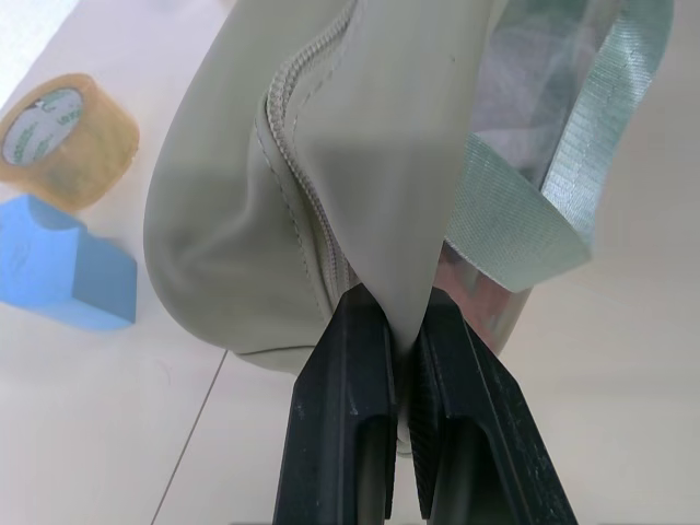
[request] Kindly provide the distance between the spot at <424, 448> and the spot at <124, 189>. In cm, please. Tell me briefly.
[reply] The distance is about 35.4 cm.
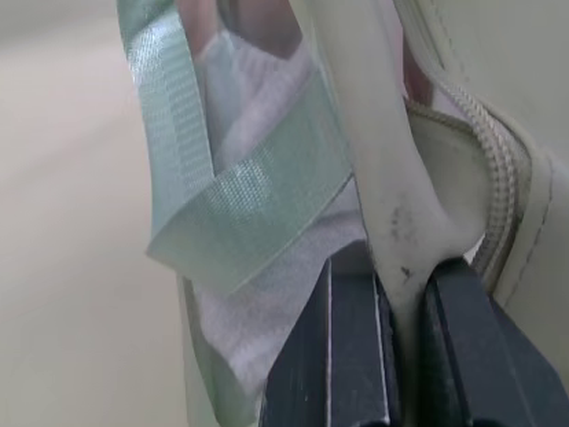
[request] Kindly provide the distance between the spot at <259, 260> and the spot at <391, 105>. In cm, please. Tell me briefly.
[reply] The distance is about 6.1 cm.
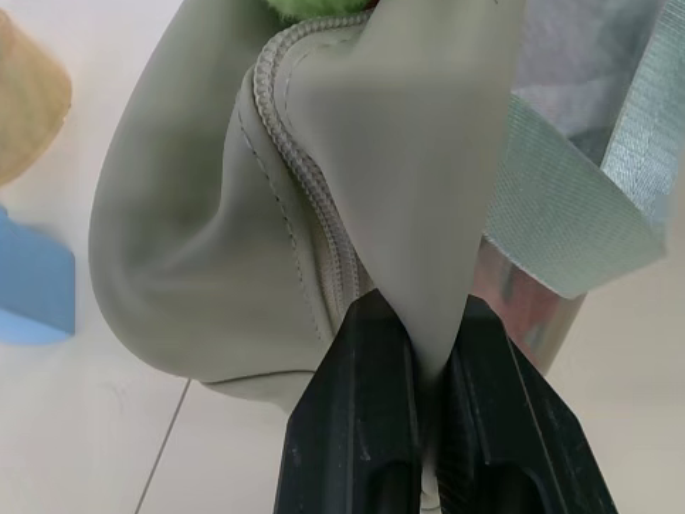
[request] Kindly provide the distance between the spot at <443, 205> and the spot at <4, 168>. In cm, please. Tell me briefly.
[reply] The distance is about 36.1 cm.
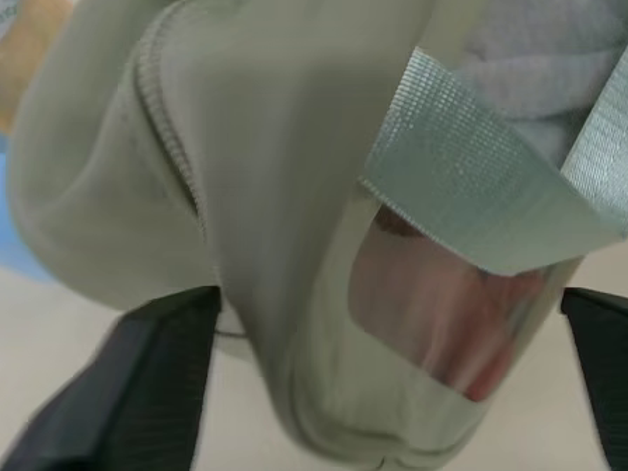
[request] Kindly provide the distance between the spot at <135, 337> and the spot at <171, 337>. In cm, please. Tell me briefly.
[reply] The distance is about 0.5 cm.
